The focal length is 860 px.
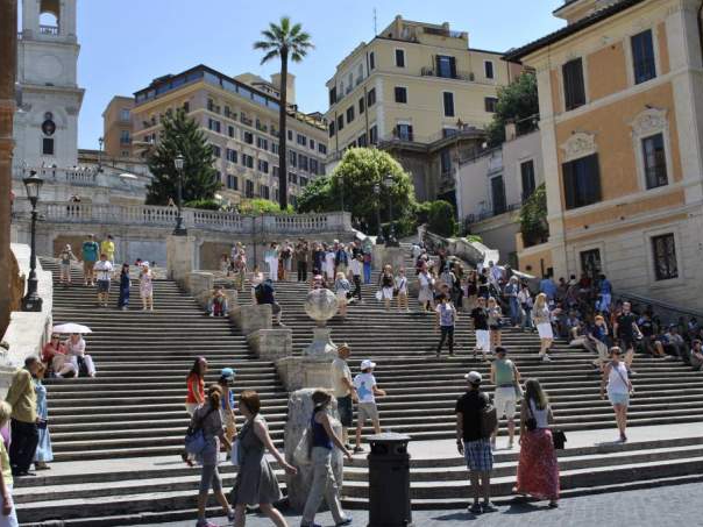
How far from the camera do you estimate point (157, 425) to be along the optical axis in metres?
15.3

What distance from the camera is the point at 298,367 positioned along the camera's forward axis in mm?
17603

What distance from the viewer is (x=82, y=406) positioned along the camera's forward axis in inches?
614

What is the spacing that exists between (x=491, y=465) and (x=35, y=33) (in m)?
62.1

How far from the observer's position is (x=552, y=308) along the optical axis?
26.7m

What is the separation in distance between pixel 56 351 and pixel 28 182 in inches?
246

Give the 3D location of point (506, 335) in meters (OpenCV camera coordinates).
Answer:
(4.32, 2.01, 24.00)

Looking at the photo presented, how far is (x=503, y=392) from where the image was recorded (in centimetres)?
1447

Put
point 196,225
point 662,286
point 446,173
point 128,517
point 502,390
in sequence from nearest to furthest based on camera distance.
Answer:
point 128,517
point 502,390
point 662,286
point 196,225
point 446,173

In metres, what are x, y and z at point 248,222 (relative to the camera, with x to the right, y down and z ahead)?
(-4.79, -1.89, 40.23)

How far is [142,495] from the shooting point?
439 inches

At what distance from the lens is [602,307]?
2663 cm

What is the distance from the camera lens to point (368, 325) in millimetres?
23403

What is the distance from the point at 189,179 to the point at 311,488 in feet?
165

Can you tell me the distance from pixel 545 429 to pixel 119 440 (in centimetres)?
735

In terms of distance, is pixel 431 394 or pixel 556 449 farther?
pixel 431 394

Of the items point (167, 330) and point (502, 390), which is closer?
point (502, 390)

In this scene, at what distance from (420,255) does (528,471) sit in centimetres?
2165

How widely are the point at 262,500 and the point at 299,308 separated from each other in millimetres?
16355

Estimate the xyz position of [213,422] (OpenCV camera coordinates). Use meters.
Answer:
(-1.60, 1.85, 10.04)

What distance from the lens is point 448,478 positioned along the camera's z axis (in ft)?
39.5

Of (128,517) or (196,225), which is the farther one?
(196,225)

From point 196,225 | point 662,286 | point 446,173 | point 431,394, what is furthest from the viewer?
point 446,173
